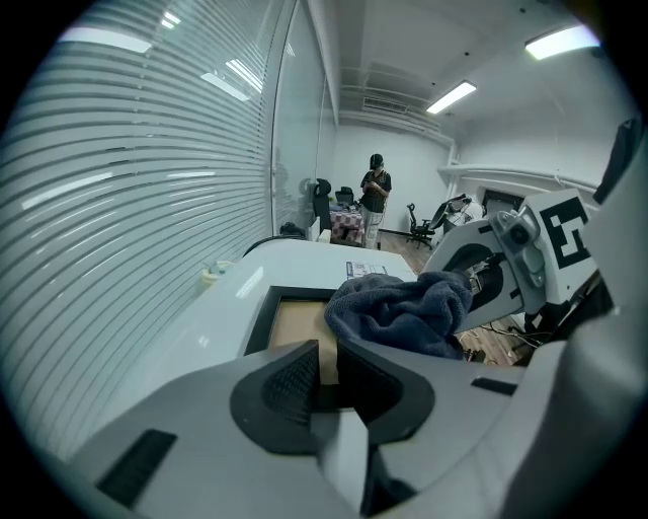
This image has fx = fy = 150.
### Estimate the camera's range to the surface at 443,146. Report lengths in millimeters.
It's 2492 mm away.

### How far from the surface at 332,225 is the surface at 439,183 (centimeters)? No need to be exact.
They're about 305 cm apart.

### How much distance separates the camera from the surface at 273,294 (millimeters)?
The camera is 158 mm from the surface at 273,294.

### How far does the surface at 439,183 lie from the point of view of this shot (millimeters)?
About 2890 mm.

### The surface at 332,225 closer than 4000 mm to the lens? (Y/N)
Y

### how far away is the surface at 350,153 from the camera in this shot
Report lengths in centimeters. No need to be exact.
Close to 300 cm.

